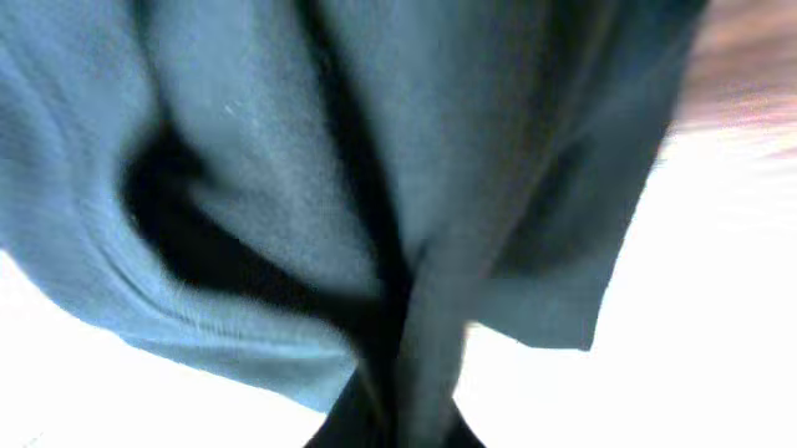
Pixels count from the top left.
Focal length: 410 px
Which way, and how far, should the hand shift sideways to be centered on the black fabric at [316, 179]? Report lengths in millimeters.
Left by 24 millimeters

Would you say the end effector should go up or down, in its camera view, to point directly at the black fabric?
Up

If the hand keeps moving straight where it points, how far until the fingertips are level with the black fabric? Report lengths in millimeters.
48 millimeters

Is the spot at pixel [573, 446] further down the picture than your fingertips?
Yes

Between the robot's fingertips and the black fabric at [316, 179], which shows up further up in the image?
The black fabric at [316, 179]

